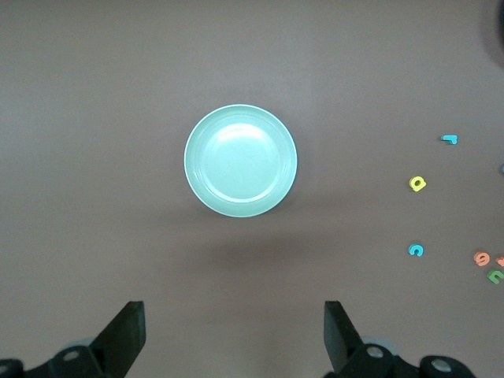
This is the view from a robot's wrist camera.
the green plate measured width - 0.198 meters
